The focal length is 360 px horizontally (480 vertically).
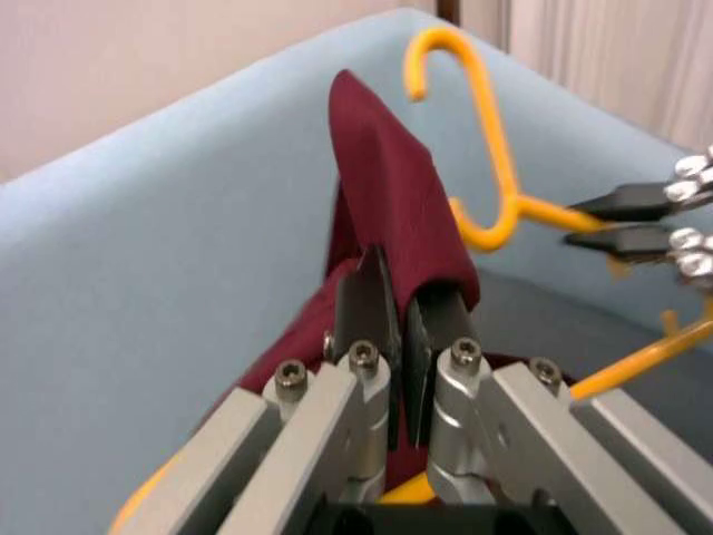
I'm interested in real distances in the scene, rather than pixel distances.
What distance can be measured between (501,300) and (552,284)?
0.271ft

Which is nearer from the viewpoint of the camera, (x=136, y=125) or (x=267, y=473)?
(x=267, y=473)

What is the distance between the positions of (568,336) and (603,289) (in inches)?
2.99

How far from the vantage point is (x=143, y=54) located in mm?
496

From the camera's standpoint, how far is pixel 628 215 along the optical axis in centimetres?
24.7

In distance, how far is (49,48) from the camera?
0.430 meters

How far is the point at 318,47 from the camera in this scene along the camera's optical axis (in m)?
0.564

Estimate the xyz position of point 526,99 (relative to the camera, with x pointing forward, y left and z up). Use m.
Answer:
(0.527, -0.253, 0.189)

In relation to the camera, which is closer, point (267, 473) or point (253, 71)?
point (267, 473)

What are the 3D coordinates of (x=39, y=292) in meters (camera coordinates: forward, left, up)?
(0.374, 0.327, -0.016)

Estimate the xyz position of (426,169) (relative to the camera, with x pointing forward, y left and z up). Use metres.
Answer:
(0.128, -0.026, 0.027)

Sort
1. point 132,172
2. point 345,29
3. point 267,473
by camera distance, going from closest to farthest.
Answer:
point 267,473, point 132,172, point 345,29

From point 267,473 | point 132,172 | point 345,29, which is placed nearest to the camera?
point 267,473

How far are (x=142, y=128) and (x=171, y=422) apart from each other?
0.286 meters

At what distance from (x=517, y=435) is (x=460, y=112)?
59.7cm

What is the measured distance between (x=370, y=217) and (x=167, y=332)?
40.1 cm

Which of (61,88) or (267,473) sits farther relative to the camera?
(61,88)

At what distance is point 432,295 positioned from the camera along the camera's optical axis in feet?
0.371

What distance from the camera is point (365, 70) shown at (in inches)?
23.18

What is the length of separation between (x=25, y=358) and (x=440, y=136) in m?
0.619

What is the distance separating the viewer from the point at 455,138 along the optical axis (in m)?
0.630

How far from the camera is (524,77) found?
1.755ft

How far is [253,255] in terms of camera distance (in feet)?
1.681
